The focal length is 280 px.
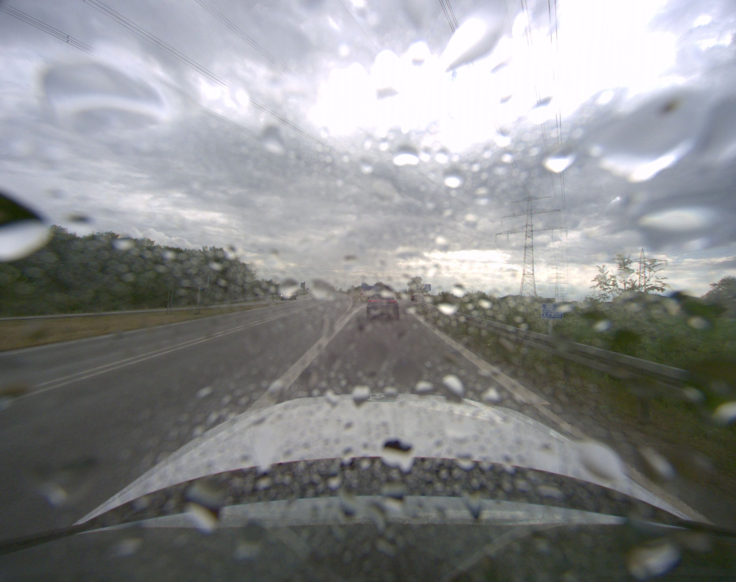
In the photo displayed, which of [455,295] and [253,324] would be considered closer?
[253,324]

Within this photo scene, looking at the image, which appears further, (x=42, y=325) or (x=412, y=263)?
(x=412, y=263)

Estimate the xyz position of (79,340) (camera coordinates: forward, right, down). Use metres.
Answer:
(8.84, -9.40, 1.63)

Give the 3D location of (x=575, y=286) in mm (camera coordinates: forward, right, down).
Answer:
(6086, 4471, -65)

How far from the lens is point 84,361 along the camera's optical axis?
19.7 ft

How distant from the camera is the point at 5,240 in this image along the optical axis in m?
73.4

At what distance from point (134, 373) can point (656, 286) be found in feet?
37.6

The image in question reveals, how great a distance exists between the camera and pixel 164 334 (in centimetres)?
1011

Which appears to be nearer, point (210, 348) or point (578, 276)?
point (578, 276)

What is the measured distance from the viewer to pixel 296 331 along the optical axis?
10188 millimetres

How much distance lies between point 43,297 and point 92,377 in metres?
43.1

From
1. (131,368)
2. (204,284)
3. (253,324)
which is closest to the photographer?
(131,368)

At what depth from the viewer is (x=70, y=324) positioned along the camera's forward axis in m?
14.0

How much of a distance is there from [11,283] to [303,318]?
3720 cm

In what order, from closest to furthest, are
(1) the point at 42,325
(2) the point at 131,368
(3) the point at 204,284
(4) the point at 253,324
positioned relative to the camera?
(2) the point at 131,368, (4) the point at 253,324, (1) the point at 42,325, (3) the point at 204,284

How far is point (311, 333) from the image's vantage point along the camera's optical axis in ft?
32.0

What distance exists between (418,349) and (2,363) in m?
9.41

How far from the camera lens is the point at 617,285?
676cm

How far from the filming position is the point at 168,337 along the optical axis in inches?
364

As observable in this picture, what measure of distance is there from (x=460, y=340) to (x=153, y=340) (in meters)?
9.79

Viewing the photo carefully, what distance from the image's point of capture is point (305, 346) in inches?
294

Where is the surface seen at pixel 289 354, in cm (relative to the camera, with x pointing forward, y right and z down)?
(654, -198, 153)

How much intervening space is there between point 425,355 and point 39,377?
736 centimetres
